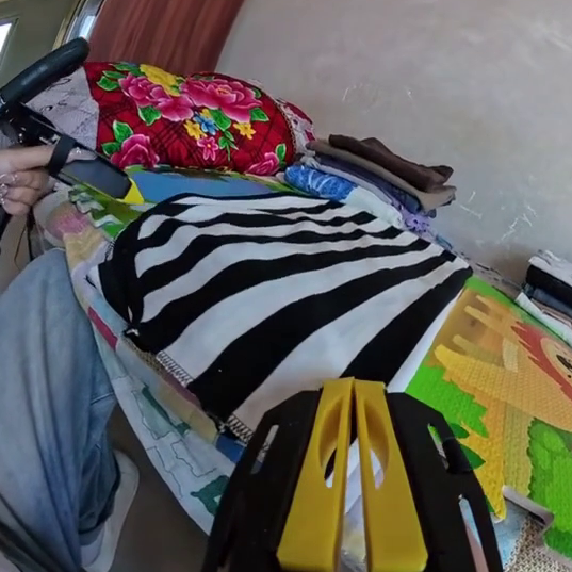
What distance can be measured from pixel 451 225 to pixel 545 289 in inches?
20.33

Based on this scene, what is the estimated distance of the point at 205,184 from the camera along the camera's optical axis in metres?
0.710

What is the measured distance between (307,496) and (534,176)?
4.083 ft

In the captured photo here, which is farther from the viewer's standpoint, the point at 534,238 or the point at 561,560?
the point at 534,238

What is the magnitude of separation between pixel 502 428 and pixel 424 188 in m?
0.786

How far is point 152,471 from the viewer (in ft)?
2.228

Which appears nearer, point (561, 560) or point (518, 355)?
point (561, 560)

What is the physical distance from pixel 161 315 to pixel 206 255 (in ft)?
0.295

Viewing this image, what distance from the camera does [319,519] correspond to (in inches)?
2.12

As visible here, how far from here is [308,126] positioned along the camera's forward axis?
121.6 centimetres

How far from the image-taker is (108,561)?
0.421 metres

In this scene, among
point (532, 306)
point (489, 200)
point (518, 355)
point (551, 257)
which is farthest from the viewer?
point (489, 200)

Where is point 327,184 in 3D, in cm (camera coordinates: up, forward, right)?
(30.9, 90.9, 11.3)

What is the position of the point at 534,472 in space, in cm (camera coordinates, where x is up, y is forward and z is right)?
(-13.3, 14.6, 19.4)

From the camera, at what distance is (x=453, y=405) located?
0.207 m

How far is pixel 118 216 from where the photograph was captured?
0.440 m

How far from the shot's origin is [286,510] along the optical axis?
57mm

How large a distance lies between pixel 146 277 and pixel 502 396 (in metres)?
0.380

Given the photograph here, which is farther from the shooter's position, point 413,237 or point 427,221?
point 427,221

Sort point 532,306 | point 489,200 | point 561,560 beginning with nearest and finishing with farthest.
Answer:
point 561,560
point 532,306
point 489,200

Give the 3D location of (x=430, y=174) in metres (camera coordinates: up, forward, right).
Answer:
(0.377, 0.869, 0.423)

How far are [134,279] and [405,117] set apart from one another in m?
1.180

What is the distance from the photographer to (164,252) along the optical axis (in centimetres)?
33.1
